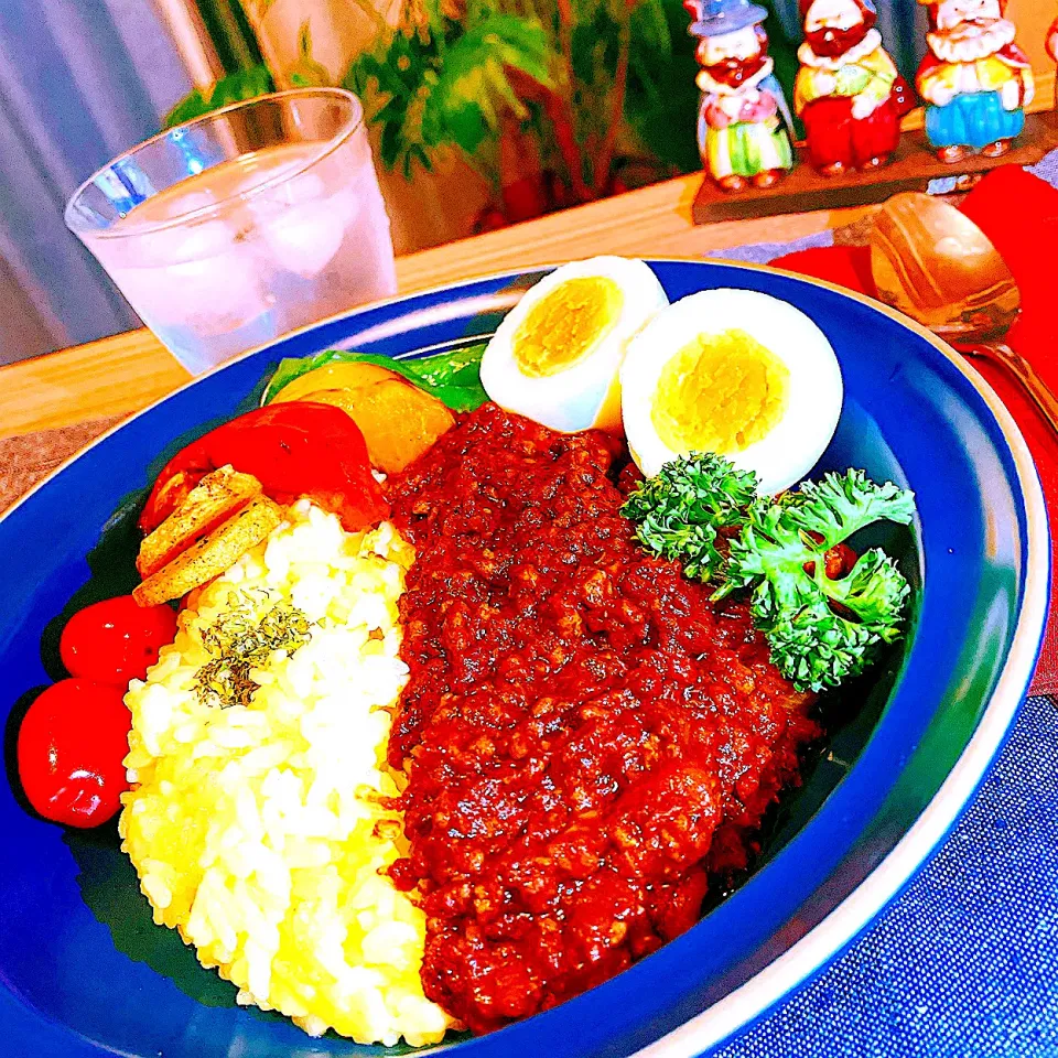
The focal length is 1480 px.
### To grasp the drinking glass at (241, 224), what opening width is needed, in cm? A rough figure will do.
8cm

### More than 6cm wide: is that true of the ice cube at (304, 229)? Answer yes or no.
no

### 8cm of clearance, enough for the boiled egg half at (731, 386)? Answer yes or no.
yes

